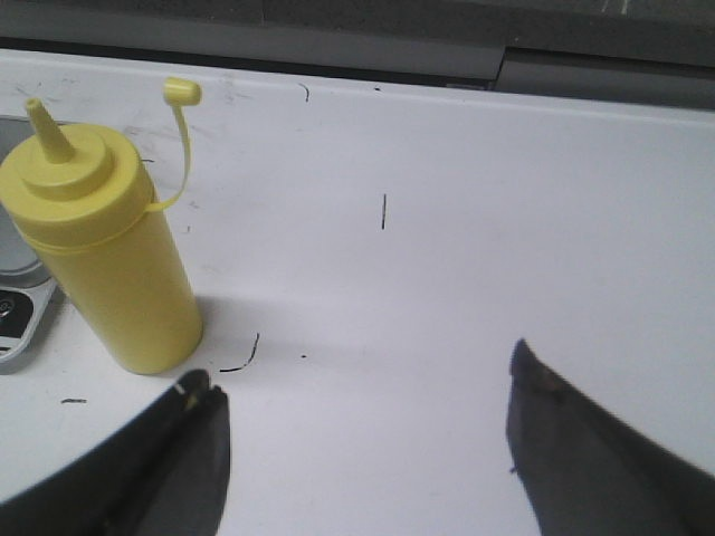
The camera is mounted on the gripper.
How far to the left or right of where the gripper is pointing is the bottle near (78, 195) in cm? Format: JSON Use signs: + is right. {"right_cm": -11.7}
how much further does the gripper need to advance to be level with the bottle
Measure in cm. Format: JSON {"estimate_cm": 12.8}
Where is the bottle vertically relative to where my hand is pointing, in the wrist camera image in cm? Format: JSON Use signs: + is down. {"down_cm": -1.3}
